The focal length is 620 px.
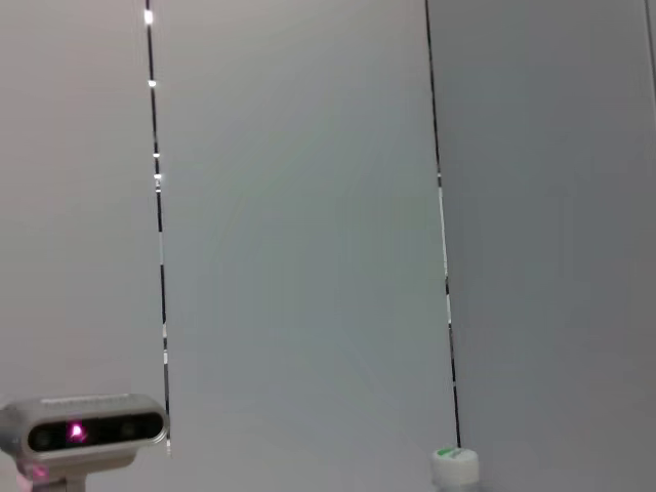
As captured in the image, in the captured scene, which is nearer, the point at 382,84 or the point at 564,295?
the point at 564,295

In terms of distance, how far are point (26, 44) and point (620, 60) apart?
65.9 cm

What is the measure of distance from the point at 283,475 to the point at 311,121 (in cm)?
47.6

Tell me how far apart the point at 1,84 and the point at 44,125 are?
0.216 ft

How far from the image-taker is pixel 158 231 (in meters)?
0.785

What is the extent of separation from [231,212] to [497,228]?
343 millimetres

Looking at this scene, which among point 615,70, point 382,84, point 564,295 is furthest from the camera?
point 382,84

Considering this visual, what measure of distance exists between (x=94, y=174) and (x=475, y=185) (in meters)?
0.484

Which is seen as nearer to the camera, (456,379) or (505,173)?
(505,173)

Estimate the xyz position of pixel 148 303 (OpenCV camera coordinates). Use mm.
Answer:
(-233, 70, 777)

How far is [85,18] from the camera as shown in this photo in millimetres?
771

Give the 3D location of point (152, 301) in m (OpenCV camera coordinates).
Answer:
(-0.228, 0.068, 0.779)

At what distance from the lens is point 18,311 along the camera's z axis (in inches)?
28.78

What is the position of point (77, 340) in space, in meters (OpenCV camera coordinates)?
(-0.308, 0.112, 0.750)

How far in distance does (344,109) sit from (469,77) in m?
0.174

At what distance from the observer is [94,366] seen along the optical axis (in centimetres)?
75.5

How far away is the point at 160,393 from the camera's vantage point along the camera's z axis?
0.778m

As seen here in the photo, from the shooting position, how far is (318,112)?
859 millimetres

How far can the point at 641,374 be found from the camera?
57.2cm

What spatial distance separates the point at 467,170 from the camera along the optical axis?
840 millimetres

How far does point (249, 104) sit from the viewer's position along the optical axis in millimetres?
830

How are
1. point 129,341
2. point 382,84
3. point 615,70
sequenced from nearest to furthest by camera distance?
point 615,70 < point 129,341 < point 382,84

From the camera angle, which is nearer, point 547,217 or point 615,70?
point 615,70
